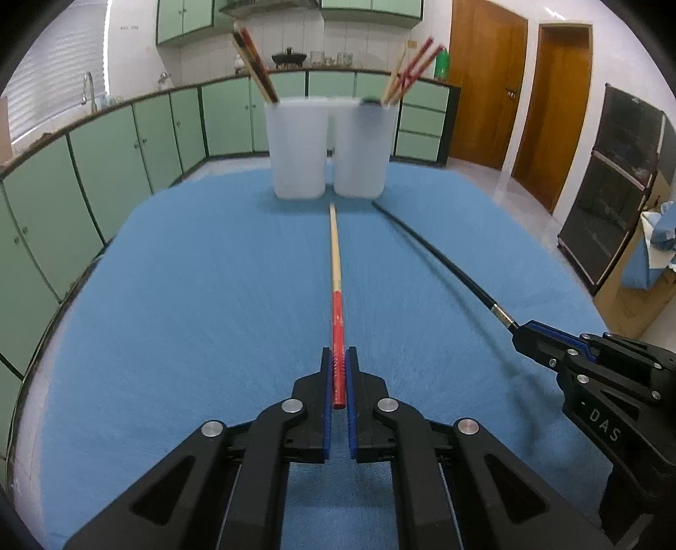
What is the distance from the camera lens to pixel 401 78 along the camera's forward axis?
207 millimetres

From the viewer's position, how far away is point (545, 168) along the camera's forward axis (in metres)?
1.72

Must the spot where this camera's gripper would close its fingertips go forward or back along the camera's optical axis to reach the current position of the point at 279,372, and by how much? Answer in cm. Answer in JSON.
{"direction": "forward", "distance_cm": 2.8}

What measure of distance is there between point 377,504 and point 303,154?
0.32 meters

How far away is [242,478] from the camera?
0.04 m

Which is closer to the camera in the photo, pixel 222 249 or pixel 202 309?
pixel 202 309

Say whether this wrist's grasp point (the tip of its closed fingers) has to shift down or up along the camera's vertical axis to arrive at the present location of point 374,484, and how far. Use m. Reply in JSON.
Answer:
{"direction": "down", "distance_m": 0.072}

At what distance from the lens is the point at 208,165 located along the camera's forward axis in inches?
73.60

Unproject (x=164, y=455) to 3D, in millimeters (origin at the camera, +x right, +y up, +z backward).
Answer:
(-106, -102, -107)

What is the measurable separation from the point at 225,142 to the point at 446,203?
221.3 cm

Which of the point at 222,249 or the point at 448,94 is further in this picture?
the point at 448,94

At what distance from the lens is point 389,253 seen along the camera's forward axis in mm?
248

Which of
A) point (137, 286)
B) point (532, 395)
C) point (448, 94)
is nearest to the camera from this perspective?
point (532, 395)

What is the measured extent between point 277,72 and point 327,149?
75.97 inches

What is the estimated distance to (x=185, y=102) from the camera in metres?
1.36

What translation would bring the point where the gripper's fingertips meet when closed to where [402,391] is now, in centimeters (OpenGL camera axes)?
(4.2, -3.1, -2.1)

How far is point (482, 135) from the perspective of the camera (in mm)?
2057

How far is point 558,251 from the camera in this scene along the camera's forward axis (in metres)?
1.23

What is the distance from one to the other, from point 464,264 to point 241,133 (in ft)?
7.31

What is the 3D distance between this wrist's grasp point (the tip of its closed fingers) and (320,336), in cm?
5.1

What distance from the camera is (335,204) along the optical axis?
309 mm

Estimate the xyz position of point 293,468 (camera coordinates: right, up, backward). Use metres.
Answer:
(-0.024, -0.099, -0.116)

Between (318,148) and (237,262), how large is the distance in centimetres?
15.5

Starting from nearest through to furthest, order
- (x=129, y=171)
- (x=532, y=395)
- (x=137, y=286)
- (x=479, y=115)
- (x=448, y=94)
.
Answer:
(x=532, y=395) → (x=137, y=286) → (x=129, y=171) → (x=448, y=94) → (x=479, y=115)

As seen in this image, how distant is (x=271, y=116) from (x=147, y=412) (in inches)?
11.51

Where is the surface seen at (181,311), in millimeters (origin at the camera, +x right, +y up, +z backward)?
(-128, -19, -185)

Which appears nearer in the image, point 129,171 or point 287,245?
point 287,245
